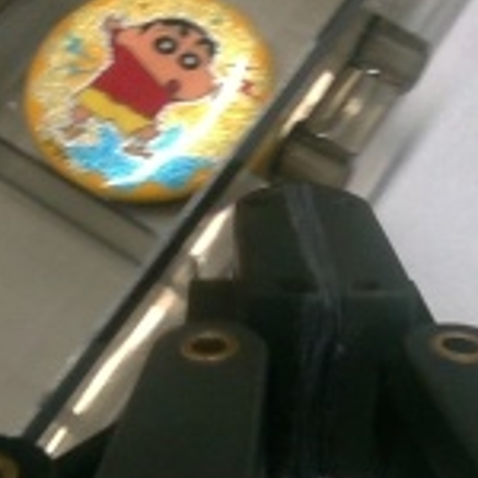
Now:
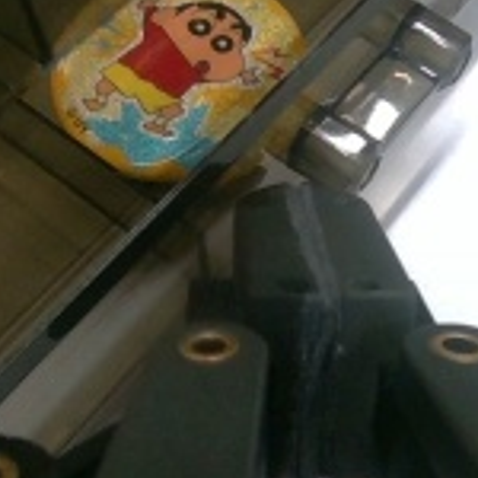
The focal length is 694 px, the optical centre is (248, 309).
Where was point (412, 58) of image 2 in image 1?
moved
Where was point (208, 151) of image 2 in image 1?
moved
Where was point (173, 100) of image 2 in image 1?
moved
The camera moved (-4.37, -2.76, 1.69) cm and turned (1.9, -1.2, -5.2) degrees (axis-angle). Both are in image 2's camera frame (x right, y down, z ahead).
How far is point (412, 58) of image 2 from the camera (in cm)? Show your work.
Same point in image 1: it moved, so can't triangulate
Depth by eye ≈ 10.8 cm
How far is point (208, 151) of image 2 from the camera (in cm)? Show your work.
Same point in image 1: it moved, so can't triangulate
Depth by eye ≈ 10.2 cm
